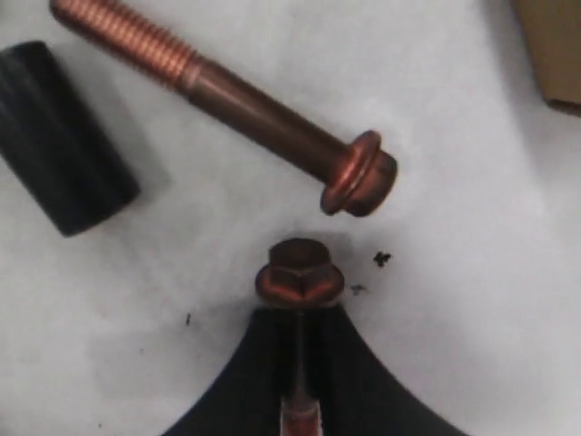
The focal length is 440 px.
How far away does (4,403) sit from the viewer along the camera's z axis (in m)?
0.11

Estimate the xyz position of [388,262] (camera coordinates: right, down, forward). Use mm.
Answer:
(23, 16, 109)

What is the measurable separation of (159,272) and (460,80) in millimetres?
78

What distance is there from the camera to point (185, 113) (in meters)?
0.09

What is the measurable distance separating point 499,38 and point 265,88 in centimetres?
4.8

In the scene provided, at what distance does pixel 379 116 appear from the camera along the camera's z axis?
0.308 ft

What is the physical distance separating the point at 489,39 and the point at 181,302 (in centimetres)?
8.9

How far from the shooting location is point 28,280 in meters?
0.10

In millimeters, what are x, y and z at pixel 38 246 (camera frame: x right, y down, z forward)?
(-55, 10, 97)

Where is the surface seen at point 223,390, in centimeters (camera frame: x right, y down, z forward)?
(-1.2, 3.3, 7.8)

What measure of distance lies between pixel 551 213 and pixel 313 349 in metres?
0.07

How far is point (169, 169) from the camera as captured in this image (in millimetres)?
94

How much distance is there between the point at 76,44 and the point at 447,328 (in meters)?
0.11

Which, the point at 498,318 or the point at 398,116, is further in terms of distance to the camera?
the point at 498,318

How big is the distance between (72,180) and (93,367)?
0.06 metres

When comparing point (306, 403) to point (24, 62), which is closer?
point (24, 62)

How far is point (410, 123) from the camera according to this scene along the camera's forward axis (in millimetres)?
95

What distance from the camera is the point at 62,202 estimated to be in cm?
8.1

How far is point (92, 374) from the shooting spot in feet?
0.36

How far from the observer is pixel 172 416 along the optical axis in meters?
0.12
